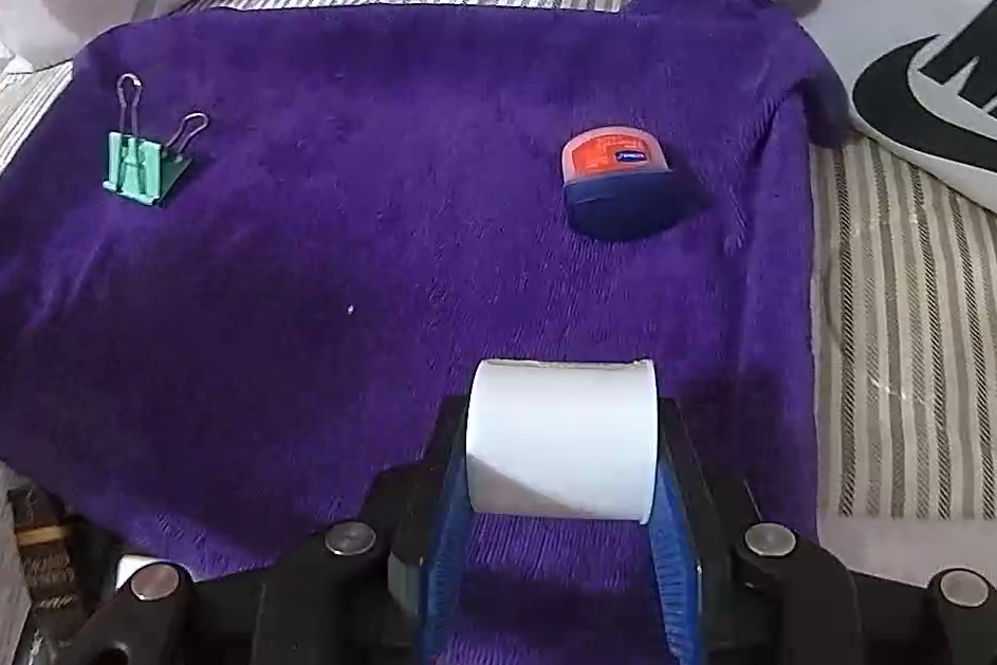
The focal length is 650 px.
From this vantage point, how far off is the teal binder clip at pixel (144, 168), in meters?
0.229 m.
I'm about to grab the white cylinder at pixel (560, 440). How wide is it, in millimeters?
31 mm.
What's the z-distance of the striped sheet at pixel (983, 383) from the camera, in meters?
0.171 m.
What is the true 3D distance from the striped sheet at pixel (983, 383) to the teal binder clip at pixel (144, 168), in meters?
0.320 m.
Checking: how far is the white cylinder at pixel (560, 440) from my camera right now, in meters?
0.102 m.
